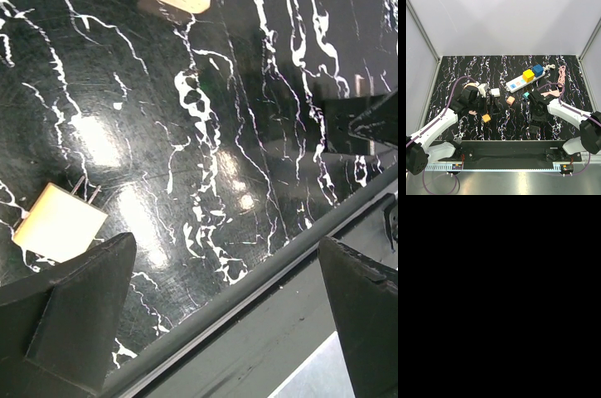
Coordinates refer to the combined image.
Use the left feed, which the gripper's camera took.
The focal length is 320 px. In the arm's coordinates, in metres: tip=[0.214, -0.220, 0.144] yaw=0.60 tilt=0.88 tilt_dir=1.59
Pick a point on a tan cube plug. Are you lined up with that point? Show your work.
Tan cube plug: at (56, 225)
Going straight down, the gripper lands at: (137, 201)
Error right in the image ≈ -0.061 m
Error up in the image ≈ -0.006 m
Image right, in the arm's axes = (cos(yaw), sin(yaw)) = (cos(0.60), sin(0.60)) = (0.825, 0.565)
Image up, in the arm's axes = (-sin(yaw), cos(yaw)) = (-0.565, 0.825)
Move = error right × image right + error up × image up = -0.061 × (0.825, 0.565) + (-0.006) × (-0.565, 0.825) = (-0.047, -0.039) m
Goal = tip + move = (0.214, -0.220) + (-0.047, -0.039) = (0.167, -0.259) m
Length of the move = √((-0.047)² + (-0.039)²) = 0.061 m
Lined up (within 0.02 m)? 0.061 ≥ 0.02, so no
